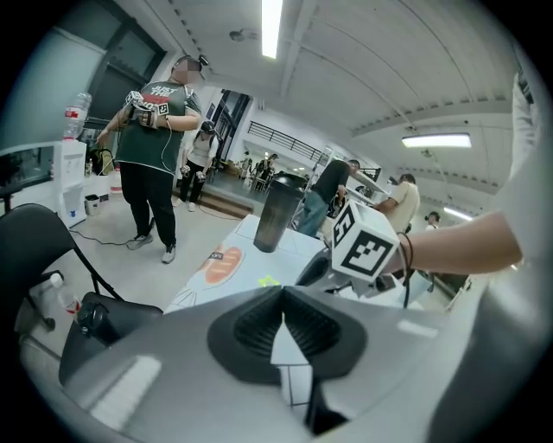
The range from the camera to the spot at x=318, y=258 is 10 in.
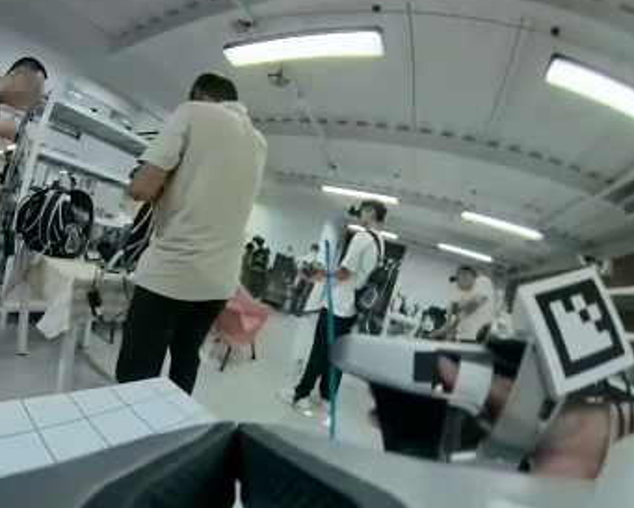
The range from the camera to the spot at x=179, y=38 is 82 in.
